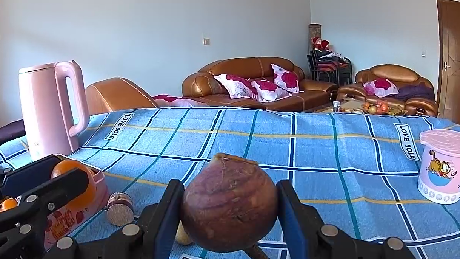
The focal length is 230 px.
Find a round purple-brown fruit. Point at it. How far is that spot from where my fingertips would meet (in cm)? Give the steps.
Where the fingertips would meet: at (230, 188), depth ≈ 12.9 cm
Round purple-brown fruit: at (230, 202), depth ≈ 9.1 cm
Ahead = object depth − fingertip depth = 9.1 − 12.9 = -3.8 cm
Right of the fingertips ≈ 0.0 cm
Down from the fingertips ≈ -0.5 cm
Distance = √(ahead² + right² + down²) = √((-3.8)² + 0.0² + (-0.5)²) = 3.8 cm
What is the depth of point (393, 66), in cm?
292.7
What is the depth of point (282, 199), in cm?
9.8
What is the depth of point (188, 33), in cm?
263.1
